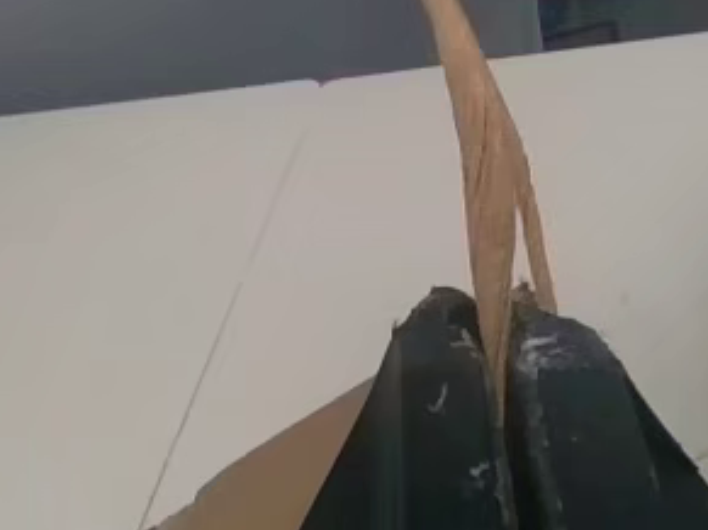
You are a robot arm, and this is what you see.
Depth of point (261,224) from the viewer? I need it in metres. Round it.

About 0.51 m.

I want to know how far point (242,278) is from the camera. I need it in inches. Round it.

It's about 19 in away.

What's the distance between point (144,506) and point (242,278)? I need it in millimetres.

Looks like 138 mm.

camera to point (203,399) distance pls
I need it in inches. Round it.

Roughly 16 in from the viewpoint.

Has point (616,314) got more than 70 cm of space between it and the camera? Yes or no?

No

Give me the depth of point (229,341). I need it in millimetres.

Looks like 436 mm.

